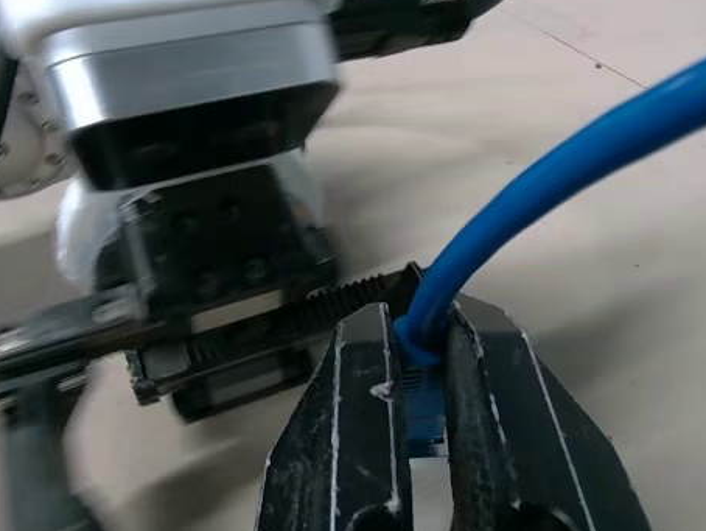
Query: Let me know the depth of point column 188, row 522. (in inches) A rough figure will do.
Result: Approximately 5in.
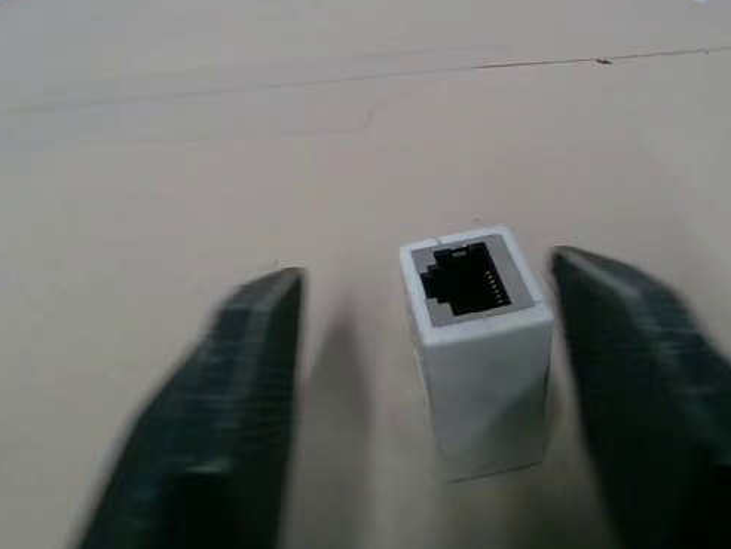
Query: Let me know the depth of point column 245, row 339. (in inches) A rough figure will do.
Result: Approximately 3in.
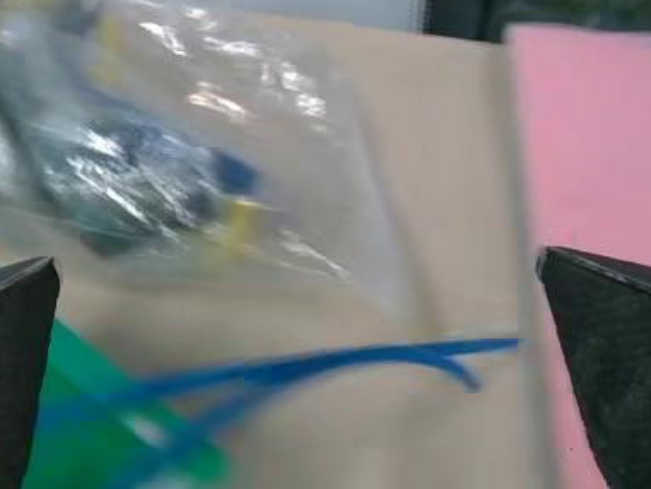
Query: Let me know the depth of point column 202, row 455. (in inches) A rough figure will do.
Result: Approximately 6in.
